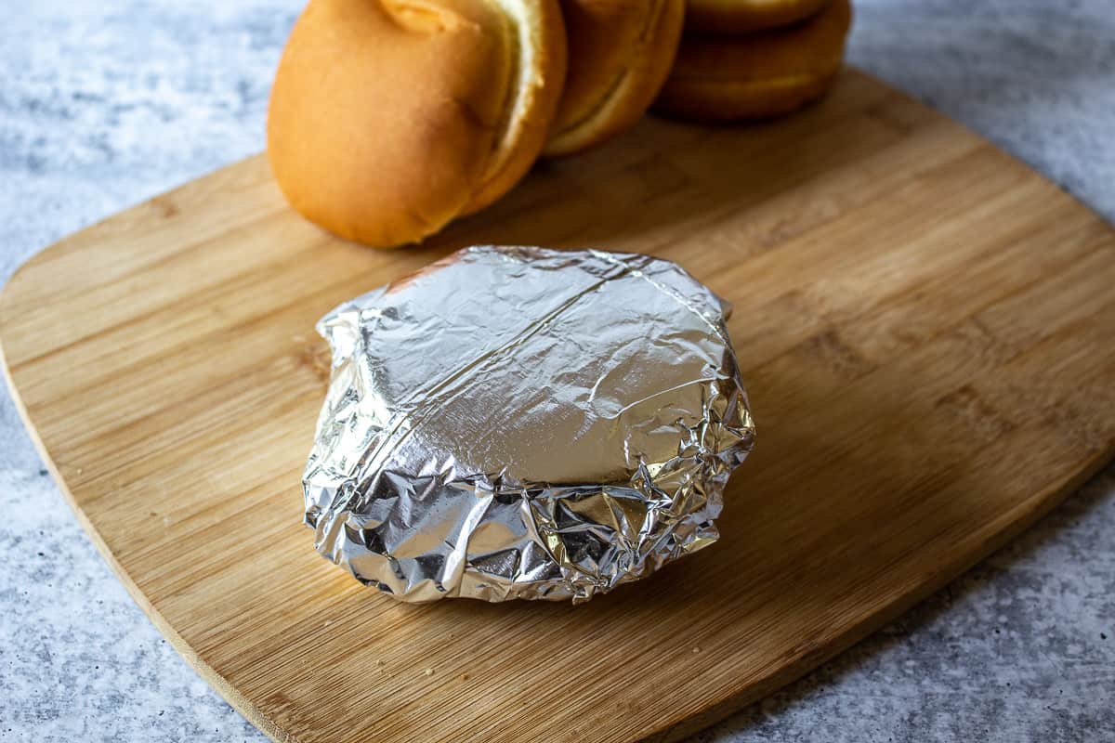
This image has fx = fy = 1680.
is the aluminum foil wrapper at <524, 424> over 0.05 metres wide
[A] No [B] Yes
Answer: [B] Yes
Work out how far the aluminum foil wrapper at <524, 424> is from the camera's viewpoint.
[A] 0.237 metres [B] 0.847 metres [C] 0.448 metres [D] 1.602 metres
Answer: [C] 0.448 metres
